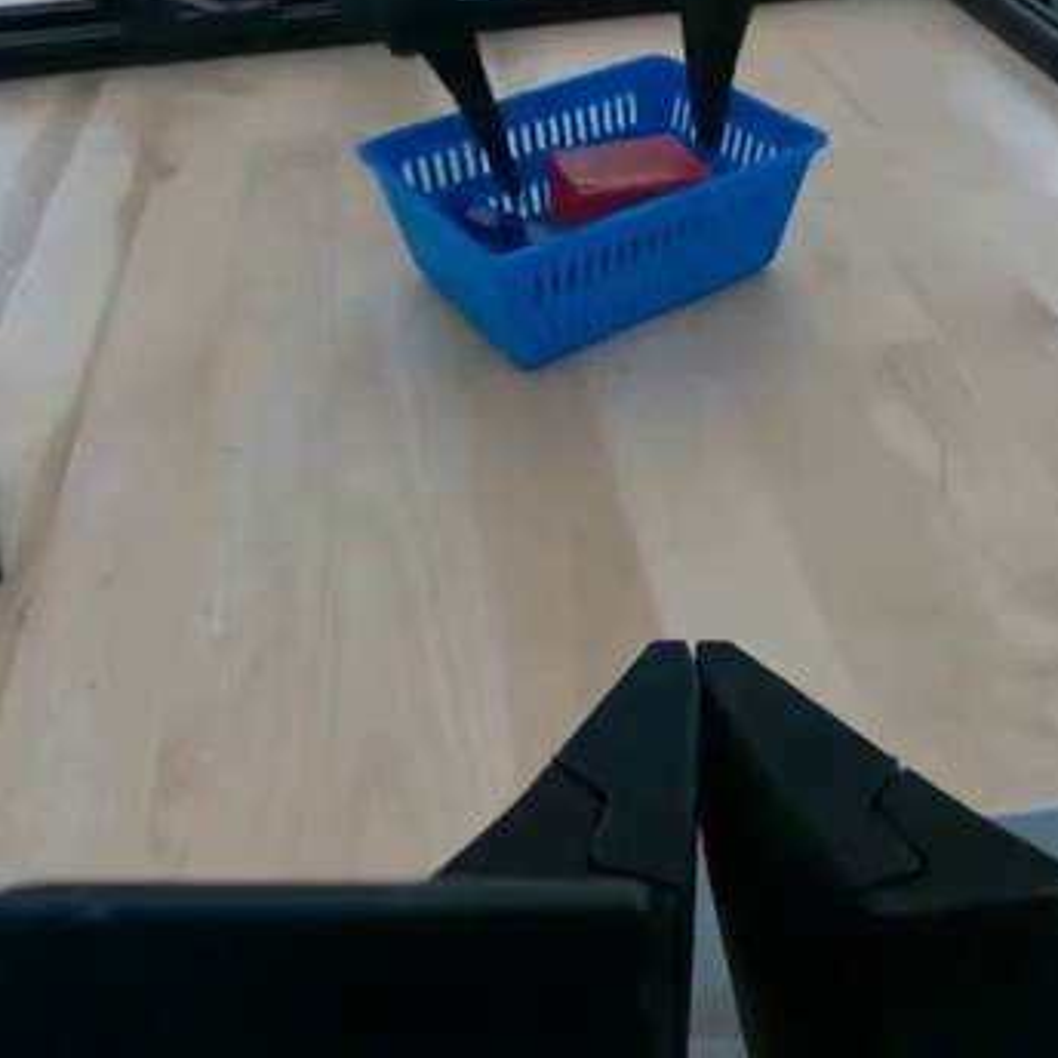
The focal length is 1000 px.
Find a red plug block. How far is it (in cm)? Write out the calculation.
Pixel: (625, 170)
Opposite edges: (554, 190), (702, 167)
Apparent size = sqrt((702 - 554)**2 + (190 - 167)**2) = 150 px
True size ~ 6.0 cm
Depth = focal length * true size / apparent size = 1000 * 6.0 / 150 = 40.0 cm
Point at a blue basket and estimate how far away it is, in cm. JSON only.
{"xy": [548, 293], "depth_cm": 35.2}
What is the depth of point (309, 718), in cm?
27.0
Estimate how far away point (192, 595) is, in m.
0.302
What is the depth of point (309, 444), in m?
0.350
